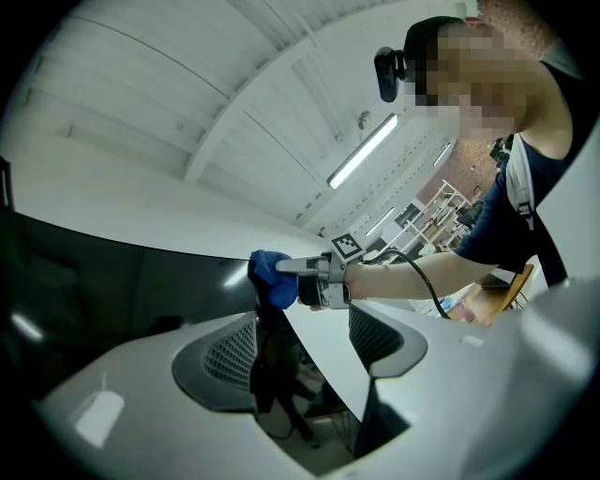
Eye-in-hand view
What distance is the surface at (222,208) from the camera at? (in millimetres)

Around 1049 mm.

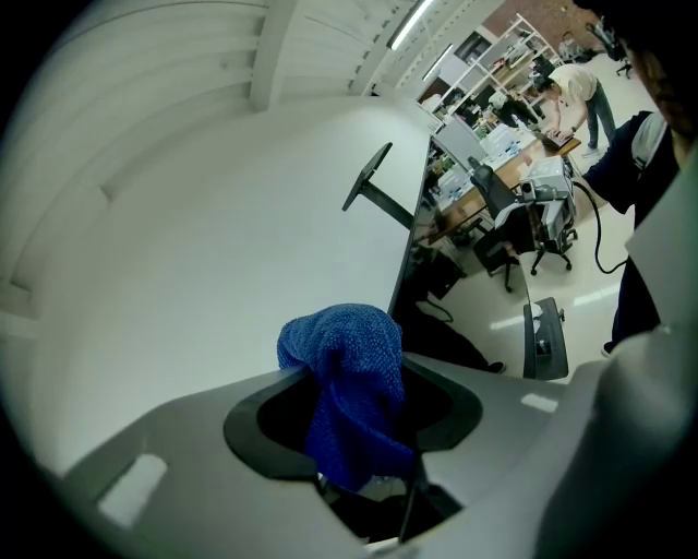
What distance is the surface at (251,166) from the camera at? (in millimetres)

Around 621 mm.

